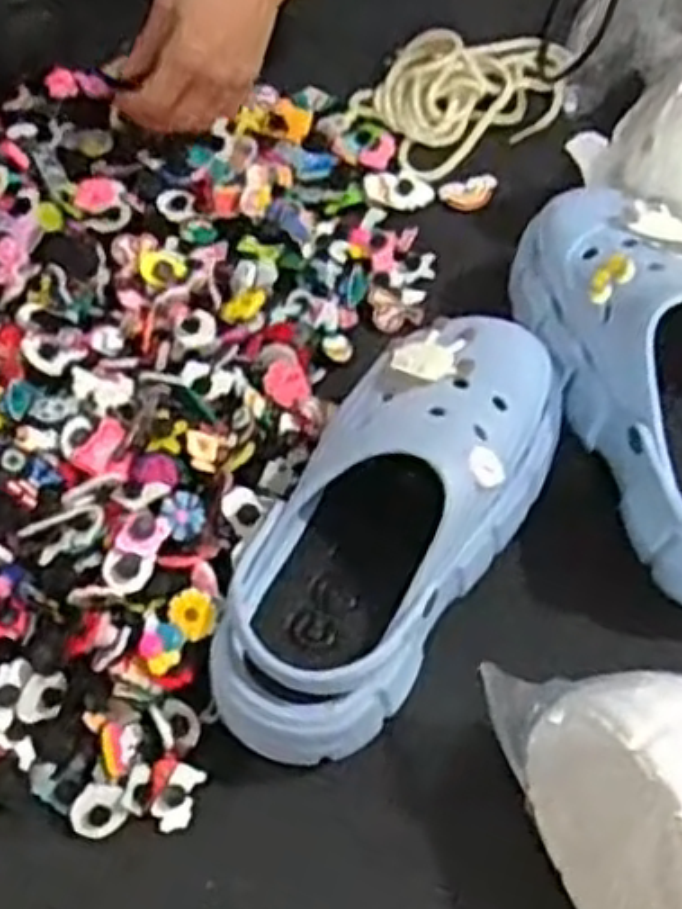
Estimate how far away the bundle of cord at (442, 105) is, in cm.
76.9
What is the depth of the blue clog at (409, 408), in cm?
57.3
